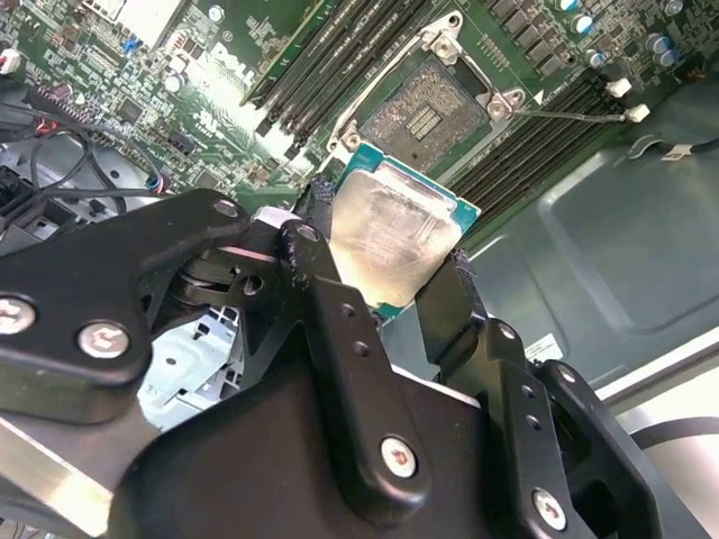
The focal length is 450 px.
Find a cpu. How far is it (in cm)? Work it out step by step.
Position in the image: (393, 230)
Endpoints: (333, 203), (437, 266)
Size in pixels = √((437 - 333)² + (266 - 203)²) = 122 px
True size ≈ 4.1 cm
Distance from the camera = focal length × true size / size in pixels = 450 × 4.1 / 122 = 15.1 cm
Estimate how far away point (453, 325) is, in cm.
12.9
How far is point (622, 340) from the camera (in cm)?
18.9
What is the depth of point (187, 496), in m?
0.051
